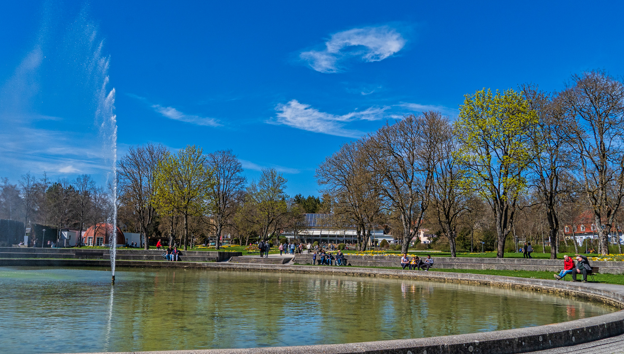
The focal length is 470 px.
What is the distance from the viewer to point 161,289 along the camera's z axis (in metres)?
19.8

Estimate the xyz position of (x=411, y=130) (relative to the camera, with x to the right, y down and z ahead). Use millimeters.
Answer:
(9277, -4381, 45436)

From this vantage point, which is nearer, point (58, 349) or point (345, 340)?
point (58, 349)

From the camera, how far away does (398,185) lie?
46.9 metres

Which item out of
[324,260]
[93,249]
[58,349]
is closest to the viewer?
[58,349]

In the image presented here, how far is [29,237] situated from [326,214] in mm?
38786

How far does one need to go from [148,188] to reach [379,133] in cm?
3175

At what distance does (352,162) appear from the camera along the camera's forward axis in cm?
5460

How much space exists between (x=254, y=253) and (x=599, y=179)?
34.5 metres

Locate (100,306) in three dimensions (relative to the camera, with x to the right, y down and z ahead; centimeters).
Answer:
(-639, 390, 1392)

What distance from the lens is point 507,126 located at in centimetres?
3719

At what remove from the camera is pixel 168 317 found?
40.7 feet

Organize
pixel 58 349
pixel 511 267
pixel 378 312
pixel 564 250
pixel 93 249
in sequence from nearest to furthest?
pixel 58 349, pixel 378 312, pixel 511 267, pixel 93 249, pixel 564 250

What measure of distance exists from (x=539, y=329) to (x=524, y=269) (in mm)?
26141

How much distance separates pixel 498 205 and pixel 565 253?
1999 cm

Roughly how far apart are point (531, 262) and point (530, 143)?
977 centimetres

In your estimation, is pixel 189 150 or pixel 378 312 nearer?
pixel 378 312

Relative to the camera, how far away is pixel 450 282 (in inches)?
1099

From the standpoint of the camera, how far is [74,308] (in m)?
13.2

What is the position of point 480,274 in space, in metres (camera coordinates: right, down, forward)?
(9.57, 5.60, 28.05)

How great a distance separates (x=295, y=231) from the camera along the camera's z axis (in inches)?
3012

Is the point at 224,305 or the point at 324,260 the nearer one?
the point at 224,305

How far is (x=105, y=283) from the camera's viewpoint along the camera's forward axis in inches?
859
